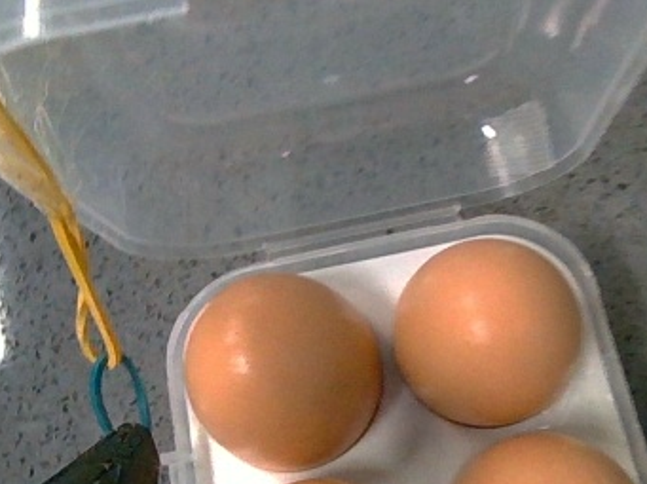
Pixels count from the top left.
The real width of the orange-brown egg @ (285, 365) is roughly four centimetres.
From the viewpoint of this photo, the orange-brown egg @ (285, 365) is fifteen centimetres away.
